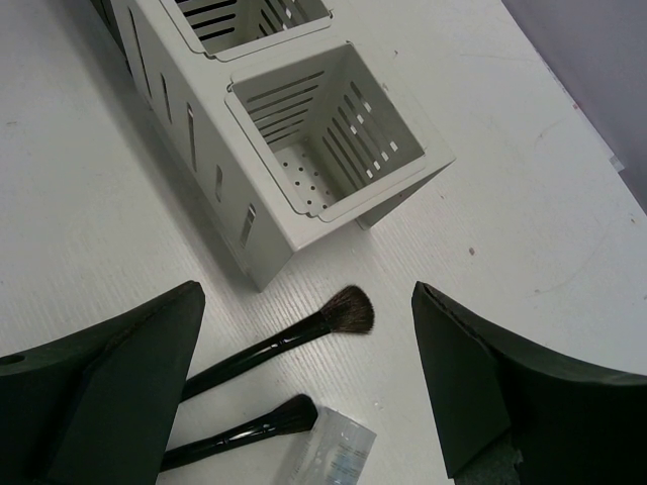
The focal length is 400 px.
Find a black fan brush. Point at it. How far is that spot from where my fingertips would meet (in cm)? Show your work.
Where the fingertips would meet: pixel (306, 292), depth ≈ 14.9 cm
Black fan brush: pixel (295, 416), depth ≈ 27.4 cm
Ahead = object depth - fingertip depth = 27.4 - 14.9 = 12.5 cm
Right of the fingertips ≈ -1.3 cm
Down from the fingertips ≈ 10.0 cm
Total distance = √(ahead² + right² + down²) = √(12.5² + (-1.3)² + 10.0²) = 16.1 cm
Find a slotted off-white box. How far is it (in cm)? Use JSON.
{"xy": [301, 138], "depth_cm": 30.6}
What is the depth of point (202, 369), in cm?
27.4
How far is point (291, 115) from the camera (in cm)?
26.0
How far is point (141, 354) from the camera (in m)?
0.10
